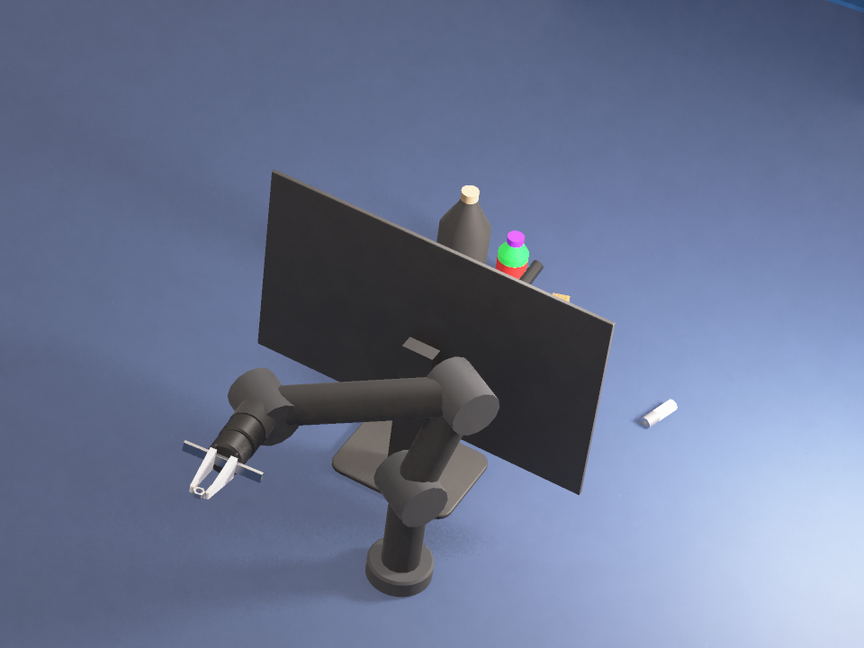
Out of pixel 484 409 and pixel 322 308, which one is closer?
pixel 484 409

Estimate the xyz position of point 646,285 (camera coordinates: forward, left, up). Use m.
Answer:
(5.040, -0.381, 0.068)

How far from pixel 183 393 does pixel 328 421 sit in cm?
52.4

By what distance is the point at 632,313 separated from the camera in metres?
4.983

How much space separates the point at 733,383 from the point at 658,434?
0.634 feet

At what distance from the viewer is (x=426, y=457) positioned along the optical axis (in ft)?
14.059

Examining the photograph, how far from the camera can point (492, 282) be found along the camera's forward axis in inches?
169.79

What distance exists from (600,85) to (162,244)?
38.35 inches

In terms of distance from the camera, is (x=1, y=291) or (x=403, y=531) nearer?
(x=403, y=531)

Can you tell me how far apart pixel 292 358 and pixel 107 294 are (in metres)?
0.418

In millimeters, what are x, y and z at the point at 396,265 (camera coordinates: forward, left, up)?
(4397, 55, 91)

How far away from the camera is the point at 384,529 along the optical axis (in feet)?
14.468

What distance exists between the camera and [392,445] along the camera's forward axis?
4.605 meters

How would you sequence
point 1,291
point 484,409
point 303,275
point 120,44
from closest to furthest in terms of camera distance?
point 484,409
point 303,275
point 1,291
point 120,44

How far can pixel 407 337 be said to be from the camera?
448.0 cm

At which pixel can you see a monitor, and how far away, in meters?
[420, 318], 4.438 meters

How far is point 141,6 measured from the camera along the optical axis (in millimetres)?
5482

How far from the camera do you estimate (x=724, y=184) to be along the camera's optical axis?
5268 mm
